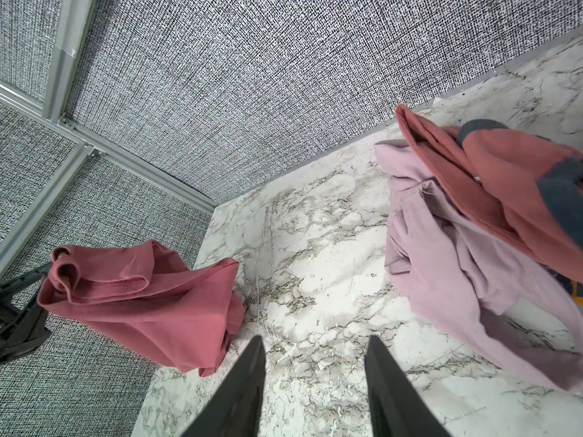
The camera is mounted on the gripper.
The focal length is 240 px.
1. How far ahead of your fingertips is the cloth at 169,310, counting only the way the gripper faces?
About 17.8 cm.
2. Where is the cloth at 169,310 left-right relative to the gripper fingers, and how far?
Left by 19.5 cm.
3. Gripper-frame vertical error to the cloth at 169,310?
Down by 17.4 cm.
